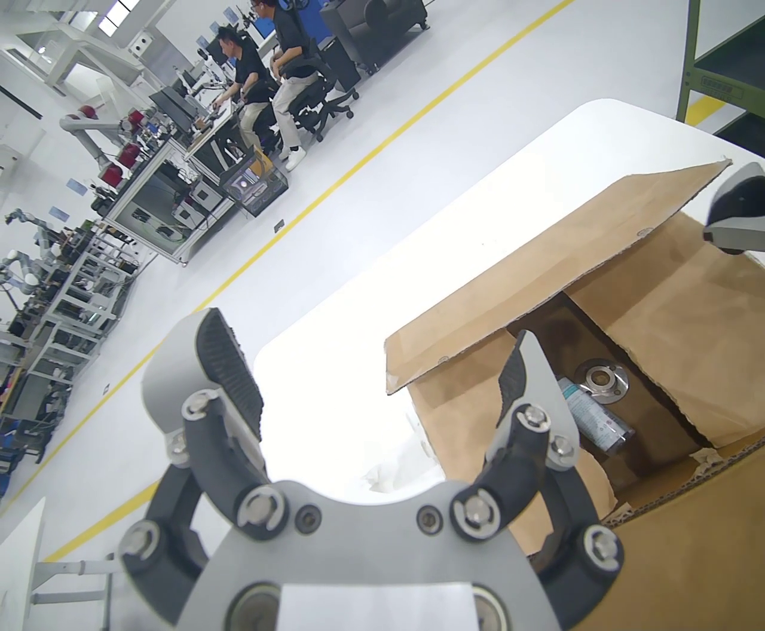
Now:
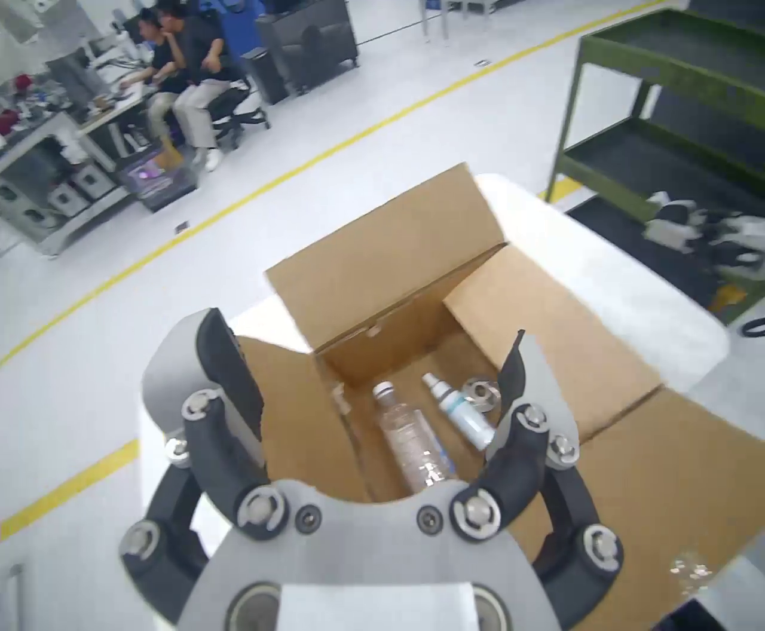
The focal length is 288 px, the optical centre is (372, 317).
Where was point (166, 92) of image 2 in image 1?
[252, 104]
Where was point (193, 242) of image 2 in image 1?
[289, 238]
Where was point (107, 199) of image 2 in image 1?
[218, 210]
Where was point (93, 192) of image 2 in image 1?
[207, 205]
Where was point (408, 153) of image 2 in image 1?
[494, 106]
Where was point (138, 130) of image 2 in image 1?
[233, 144]
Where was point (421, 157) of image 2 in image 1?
[510, 107]
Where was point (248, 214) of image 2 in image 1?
[333, 203]
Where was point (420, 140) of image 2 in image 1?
[507, 88]
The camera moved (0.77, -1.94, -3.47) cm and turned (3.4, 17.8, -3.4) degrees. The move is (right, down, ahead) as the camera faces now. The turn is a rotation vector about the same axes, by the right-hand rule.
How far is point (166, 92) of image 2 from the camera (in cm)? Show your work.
Same point in image 1: (252, 104)
Lens distortion: too large to triangulate
Depth ≈ 243.0 cm
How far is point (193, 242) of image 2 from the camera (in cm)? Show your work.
Same point in image 1: (289, 238)
Lens distortion: small
With the camera's turn undone = (289, 238) rotated by (-3.4, -17.8, 3.4) degrees = (187, 237)
Disparity in x = 187 - 193 = -6 px, too small to triangulate
Depth ≈ 197.8 cm
